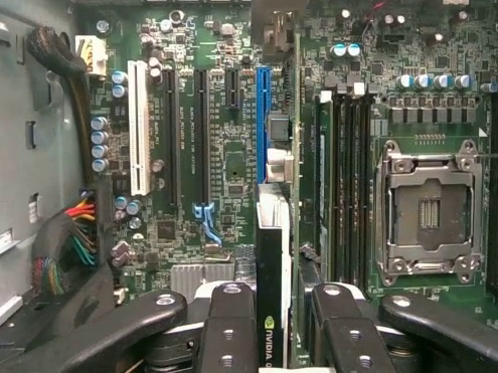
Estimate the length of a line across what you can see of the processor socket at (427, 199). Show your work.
True span ≈ 8.4 cm
Endpoints: (427, 154), (429, 274)
Span in pixels = √((429 - 427)² + (274 - 154)²) = 120 px
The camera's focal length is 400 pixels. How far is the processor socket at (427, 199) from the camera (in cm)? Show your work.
Distance from the camera = focal length × true span / span in pixels = 400 × 8.4 / 120 = 28.0 cm
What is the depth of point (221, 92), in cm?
26.6
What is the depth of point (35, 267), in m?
0.198
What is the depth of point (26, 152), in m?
0.200
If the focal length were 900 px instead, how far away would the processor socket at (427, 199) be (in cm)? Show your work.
Distance from the camera = focal length × true span / span in pixels = 900 × 8.4 / 120 = 63.0 cm
